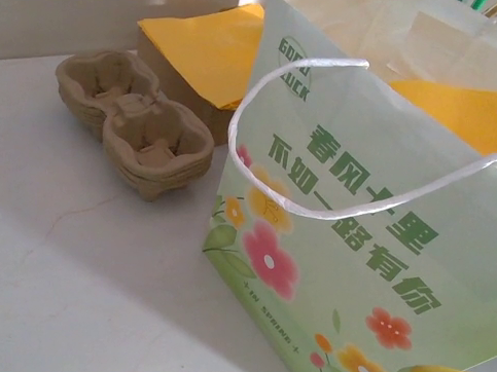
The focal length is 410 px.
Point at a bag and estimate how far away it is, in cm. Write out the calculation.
Position in the image: (393, 275)
Edges: (253, 69), (469, 366)
Apparent span = sqrt((469 - 253)^2 + (366 - 69)^2) = 367 px
Real span ≈ 20.8 cm
Distance = focal length * real span / apparent span = 410 * 20.8 / 367 = 23.2 cm
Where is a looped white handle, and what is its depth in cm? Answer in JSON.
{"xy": [494, 159], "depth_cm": 15.7}
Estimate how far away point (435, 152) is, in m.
0.17
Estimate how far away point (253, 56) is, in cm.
57.8
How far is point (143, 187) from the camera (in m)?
0.41
